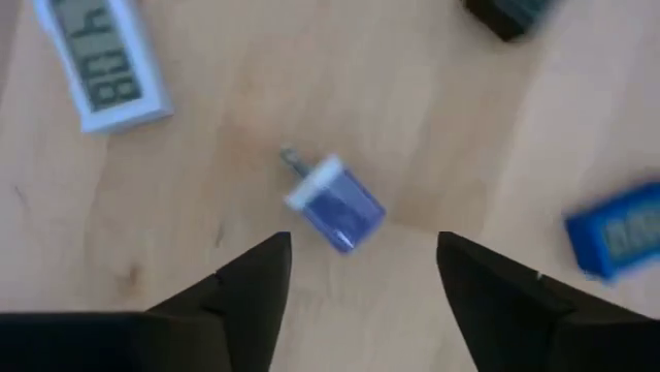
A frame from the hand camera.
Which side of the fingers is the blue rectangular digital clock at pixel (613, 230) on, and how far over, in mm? About 130 mm to the right.
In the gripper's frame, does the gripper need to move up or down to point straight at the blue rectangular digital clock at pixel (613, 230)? It's down.
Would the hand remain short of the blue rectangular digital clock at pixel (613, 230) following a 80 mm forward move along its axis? no
